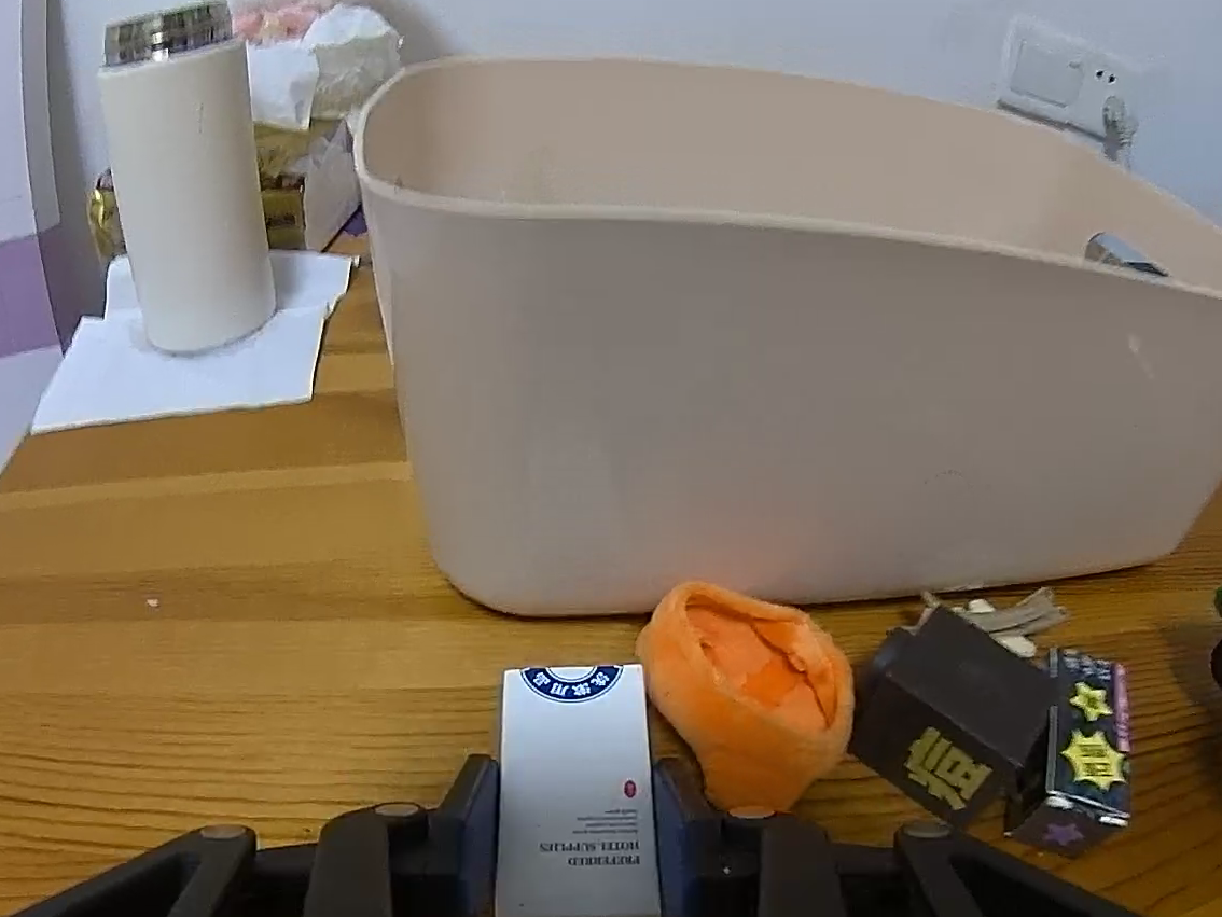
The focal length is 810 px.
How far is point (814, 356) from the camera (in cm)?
15.3
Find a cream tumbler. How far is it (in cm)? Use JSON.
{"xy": [171, 82], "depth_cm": 23.8}
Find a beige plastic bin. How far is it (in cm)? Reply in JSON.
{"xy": [800, 339], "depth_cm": 15.0}
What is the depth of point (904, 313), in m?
0.146
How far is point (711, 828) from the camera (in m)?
0.108
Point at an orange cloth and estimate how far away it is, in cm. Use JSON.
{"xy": [751, 680], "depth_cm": 18.0}
